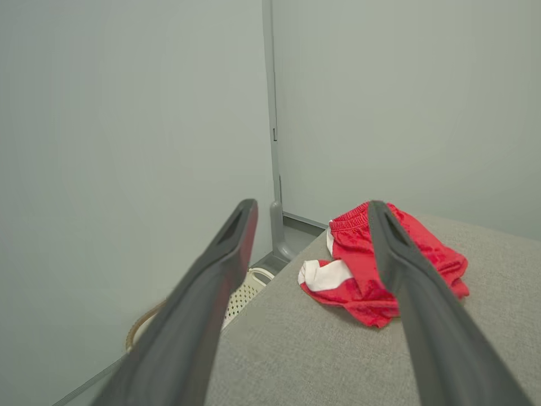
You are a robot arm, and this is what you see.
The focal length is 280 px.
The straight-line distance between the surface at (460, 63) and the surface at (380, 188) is 38.9 centimetres.
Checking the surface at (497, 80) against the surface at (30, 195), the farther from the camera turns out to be the surface at (497, 80).
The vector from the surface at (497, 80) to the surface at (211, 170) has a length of 67.8 centimetres.
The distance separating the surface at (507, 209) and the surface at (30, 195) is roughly 96.7 centimetres.
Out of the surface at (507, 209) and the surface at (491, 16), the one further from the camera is the surface at (507, 209).
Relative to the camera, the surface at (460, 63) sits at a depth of 57.9 centimetres.
